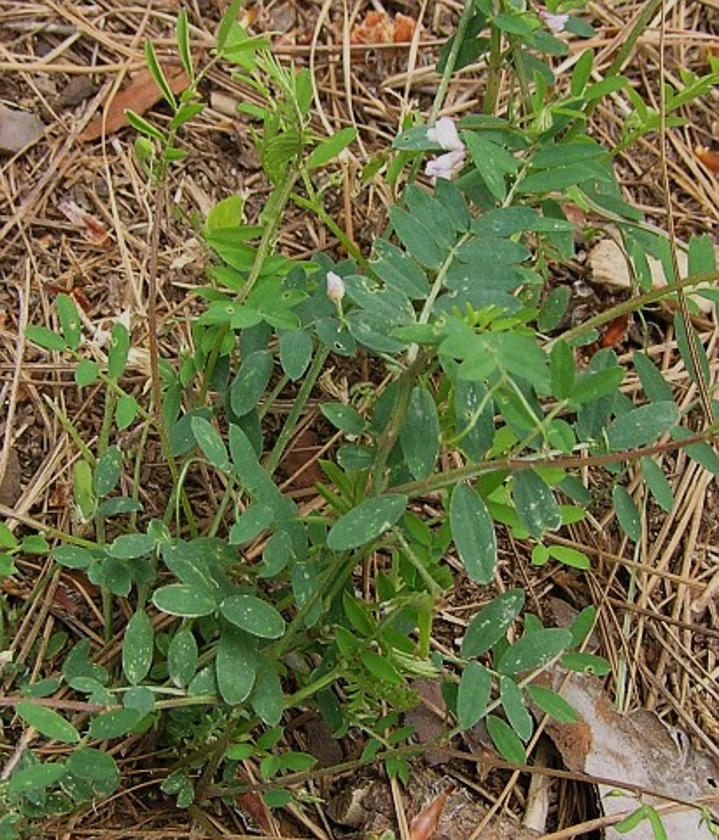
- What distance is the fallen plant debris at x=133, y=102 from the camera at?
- 38.5cm
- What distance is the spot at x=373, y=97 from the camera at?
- 39.6cm
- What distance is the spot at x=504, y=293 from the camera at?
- 27.9cm
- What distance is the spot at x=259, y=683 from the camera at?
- 29.8cm
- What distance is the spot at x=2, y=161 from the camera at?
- 37.6cm
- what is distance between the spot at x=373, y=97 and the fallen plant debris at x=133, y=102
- 5.5cm
